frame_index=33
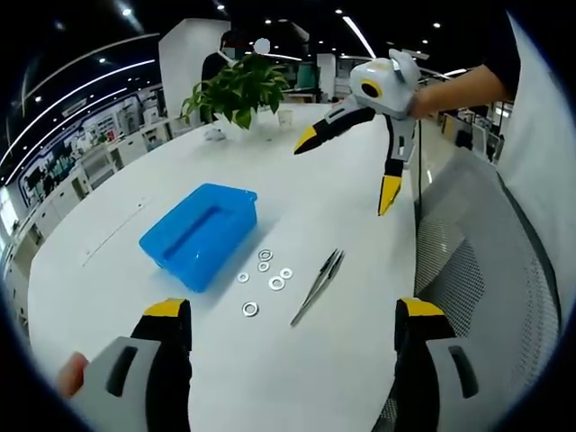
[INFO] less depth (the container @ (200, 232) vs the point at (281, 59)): The container @ (200, 232)
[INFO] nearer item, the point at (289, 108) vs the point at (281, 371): The point at (281, 371)
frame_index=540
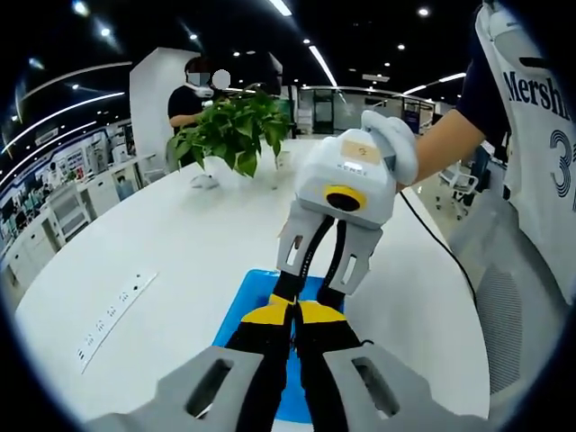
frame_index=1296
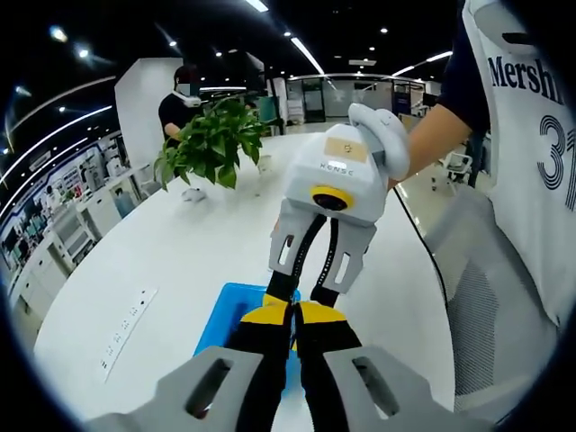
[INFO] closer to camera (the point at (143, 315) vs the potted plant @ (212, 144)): The point at (143, 315)
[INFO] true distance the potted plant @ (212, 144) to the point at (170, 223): 32 cm
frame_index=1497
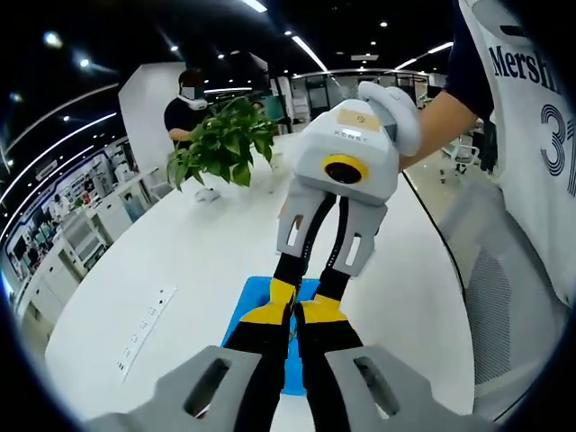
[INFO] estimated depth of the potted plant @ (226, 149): 51 cm
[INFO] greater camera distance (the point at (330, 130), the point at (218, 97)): The point at (218, 97)
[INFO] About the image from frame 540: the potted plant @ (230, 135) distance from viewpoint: 46 cm
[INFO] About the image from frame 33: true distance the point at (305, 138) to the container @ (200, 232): 23 cm
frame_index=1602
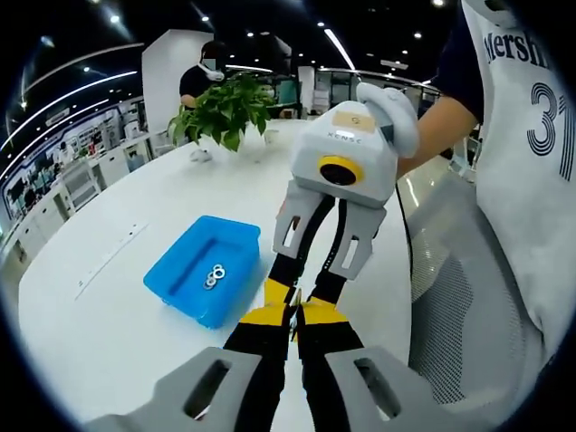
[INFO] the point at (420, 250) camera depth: 33 cm
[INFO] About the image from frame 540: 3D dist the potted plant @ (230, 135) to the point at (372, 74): 579 cm
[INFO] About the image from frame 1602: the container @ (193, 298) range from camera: 24 cm
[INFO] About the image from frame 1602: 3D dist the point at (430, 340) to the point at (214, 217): 41 cm
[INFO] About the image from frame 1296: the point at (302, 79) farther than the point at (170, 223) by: 458 cm
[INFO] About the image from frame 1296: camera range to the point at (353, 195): 10 cm
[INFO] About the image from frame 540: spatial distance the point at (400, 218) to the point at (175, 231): 57 cm
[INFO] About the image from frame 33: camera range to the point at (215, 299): 21 cm
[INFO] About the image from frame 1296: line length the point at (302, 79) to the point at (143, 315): 690 cm
